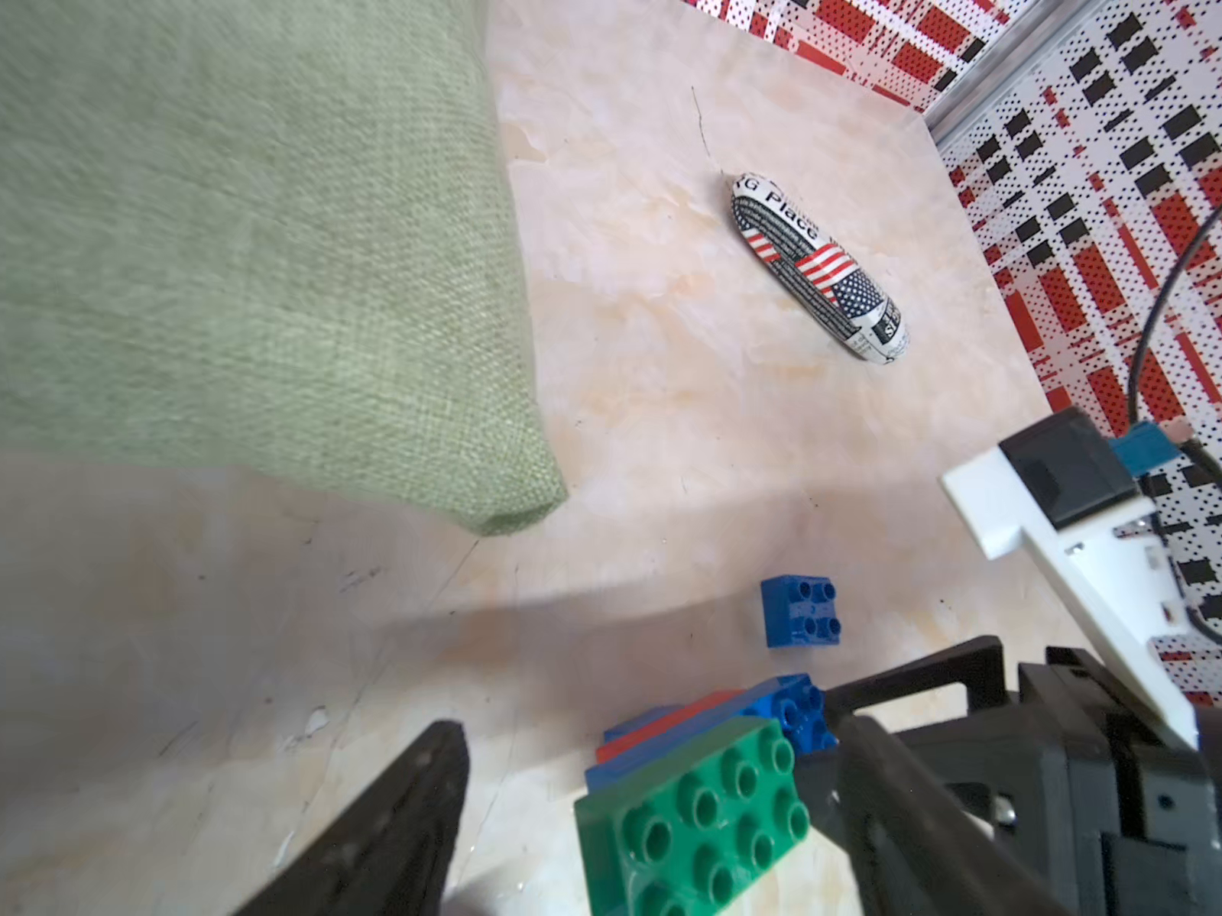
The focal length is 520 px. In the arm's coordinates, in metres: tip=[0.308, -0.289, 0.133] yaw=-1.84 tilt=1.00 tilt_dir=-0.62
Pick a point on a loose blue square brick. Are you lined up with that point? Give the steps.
Loose blue square brick: at (802, 612)
Where the gripper would land, going straight down: (497, 729)
Gap right in the picture ≈ 0.139 m
Gap up in the picture ≈ 0.047 m
Picture right, in the arm's axes = (cos(yaw), sin(yaw)) = (cos(-1.84), sin(-1.84)) = (-0.266, -0.964)
Picture up, in the arm's axes = (-sin(yaw), cos(yaw)) = (0.964, -0.266)
Move = gap right * picture right + gap up * picture up = 0.139 * (-0.266, -0.964) + 0.047 * (0.964, -0.266) = (0.008, -0.146) m
Goal = tip + move = (0.308, -0.289) + (0.008, -0.146) = (0.316, -0.435) m
Distance to move = sqrt(0.008^2 + (-0.146)^2) = 0.146 m
Lined up (within 0.02 m)? 0.146 >= 0.02, so no
